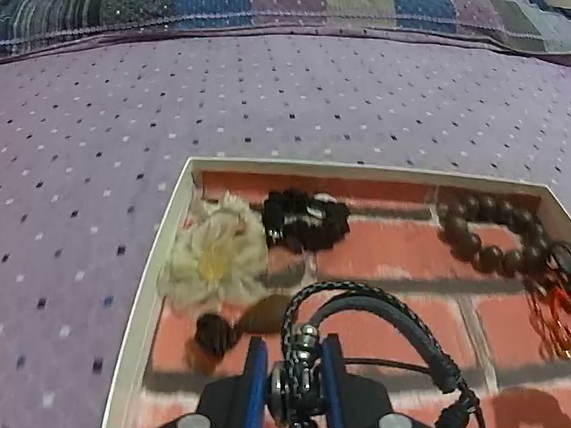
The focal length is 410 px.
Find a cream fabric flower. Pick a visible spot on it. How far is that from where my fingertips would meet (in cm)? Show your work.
Where the fingertips would meet: at (289, 346), depth ≈ 13.1 cm
Cream fabric flower: at (217, 260), depth ≈ 25.4 cm
Ahead = object depth - fingertip depth = 25.4 - 13.1 = 12.3 cm
Right of the fingertips ≈ -4.5 cm
Down from the fingertips ≈ -2.1 cm
Distance = √(ahead² + right² + down²) = √(12.3² + (-4.5)² + (-2.1)²) = 13.3 cm
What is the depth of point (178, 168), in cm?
37.2
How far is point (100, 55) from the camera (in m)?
0.677
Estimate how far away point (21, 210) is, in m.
0.317
